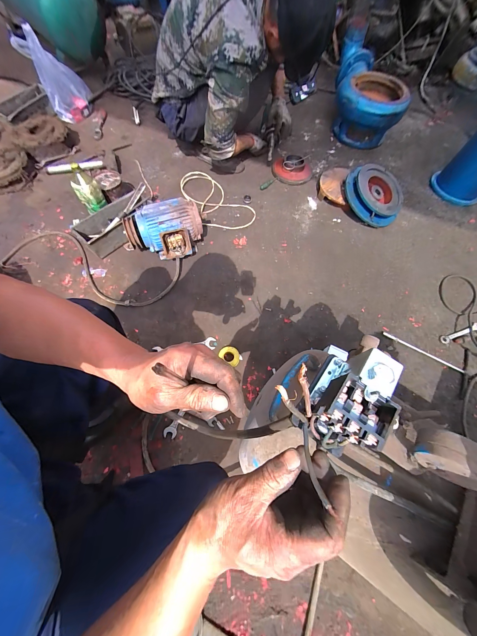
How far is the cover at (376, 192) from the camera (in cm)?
109.1
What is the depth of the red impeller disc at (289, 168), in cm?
117.4
